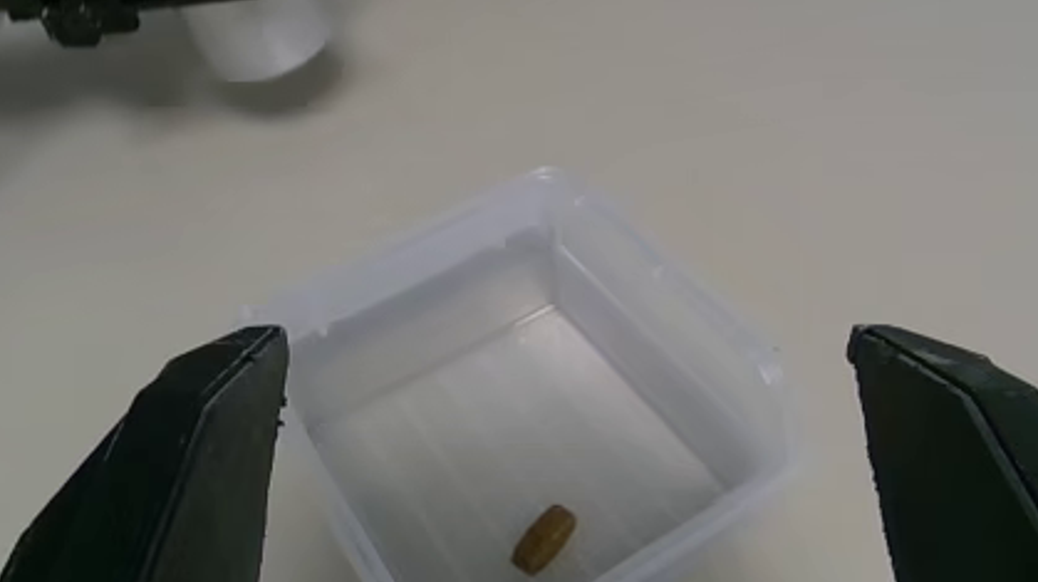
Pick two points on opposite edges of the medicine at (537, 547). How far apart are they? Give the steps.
Actual span ≈ 1.9 cm
Edge pixels: (519, 569), (569, 511)
Span in pixels = √((569 - 519)² + (569 - 511)²) = 77 px
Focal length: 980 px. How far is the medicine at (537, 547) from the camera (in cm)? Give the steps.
Depth = focal length · actual span / span in pixels = 980 · 1.9 / 77 = 24.2 cm
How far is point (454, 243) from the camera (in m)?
0.276
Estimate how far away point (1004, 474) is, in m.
0.087
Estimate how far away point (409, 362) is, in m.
0.286
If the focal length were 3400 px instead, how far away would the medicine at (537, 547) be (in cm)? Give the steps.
Depth = focal length · actual span / span in pixels = 3400 · 1.9 / 77 = 83.9 cm
